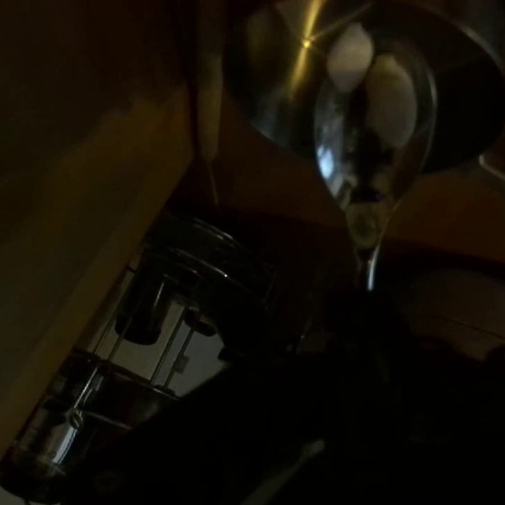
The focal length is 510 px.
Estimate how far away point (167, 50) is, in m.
0.23
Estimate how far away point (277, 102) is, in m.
0.18
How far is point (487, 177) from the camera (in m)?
0.17
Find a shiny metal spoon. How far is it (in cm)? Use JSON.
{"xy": [371, 169], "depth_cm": 14.6}
